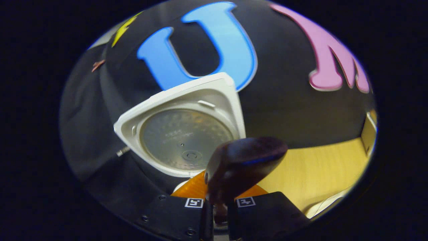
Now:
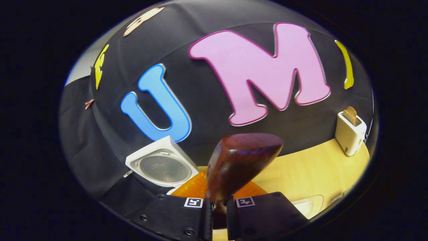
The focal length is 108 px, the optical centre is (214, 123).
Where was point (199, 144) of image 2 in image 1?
[250, 111]
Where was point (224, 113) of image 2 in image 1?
[303, 67]
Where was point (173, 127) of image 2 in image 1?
[221, 69]
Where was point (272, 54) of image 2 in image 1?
out of view
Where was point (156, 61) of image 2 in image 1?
out of view
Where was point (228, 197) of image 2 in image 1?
on the gripper
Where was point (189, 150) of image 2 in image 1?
hidden
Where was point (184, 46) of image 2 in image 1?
out of view
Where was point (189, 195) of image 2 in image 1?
on the gripper
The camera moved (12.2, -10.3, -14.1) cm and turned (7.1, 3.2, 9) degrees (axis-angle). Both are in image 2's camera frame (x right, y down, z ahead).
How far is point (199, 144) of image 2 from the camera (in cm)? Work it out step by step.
Match in image 1: (250, 111)
Lens distortion: small
Without the rotation = (250, 111) rotated by (-7.1, -3.2, -9) degrees = (242, 120)
Disparity in x = 242 - 199 = 43 px
Pixels from centre = 242 - 214 = 28 px
Depth = (focal length * move right - pixels from centre * move ahead) / disparity = (108 * 12.2 - 28 * (-14.1)) / 43 = (1317.6 - (-394.8)) / 43 = 1712.4 / 43 = 39.8 cm
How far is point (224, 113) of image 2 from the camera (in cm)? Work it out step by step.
Match in image 1: (303, 67)
Lens distortion: too large to triangulate
Depth ≈ 29.2 cm
